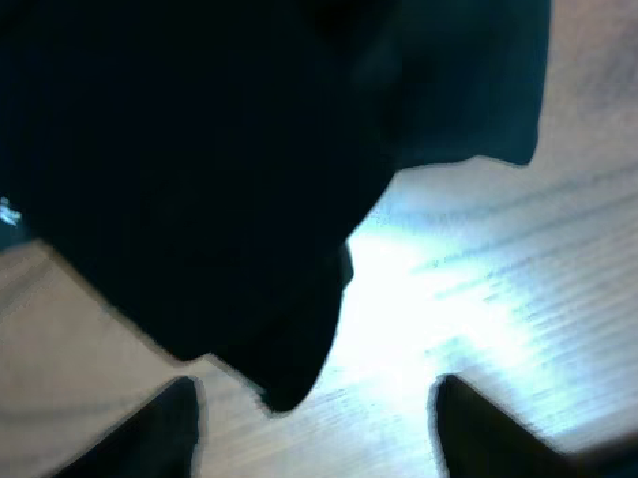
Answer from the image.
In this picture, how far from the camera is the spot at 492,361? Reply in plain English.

Close to 7.5 inches.

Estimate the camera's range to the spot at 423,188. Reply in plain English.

Approximately 6.5 inches.

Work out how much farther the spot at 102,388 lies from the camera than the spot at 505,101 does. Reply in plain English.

It's 2.2 inches farther away.

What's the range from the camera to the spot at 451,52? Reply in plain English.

5.3 inches.

